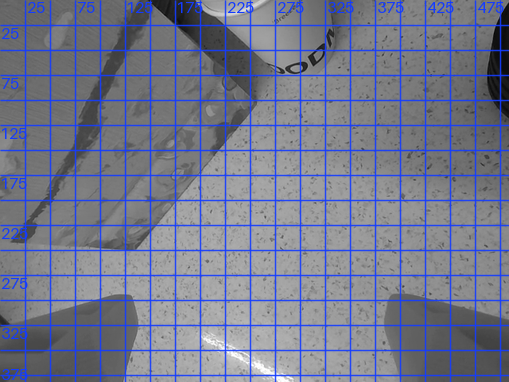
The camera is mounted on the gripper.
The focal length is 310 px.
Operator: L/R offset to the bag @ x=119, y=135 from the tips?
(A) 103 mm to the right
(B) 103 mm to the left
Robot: B
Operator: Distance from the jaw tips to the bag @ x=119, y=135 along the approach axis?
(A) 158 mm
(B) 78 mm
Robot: A
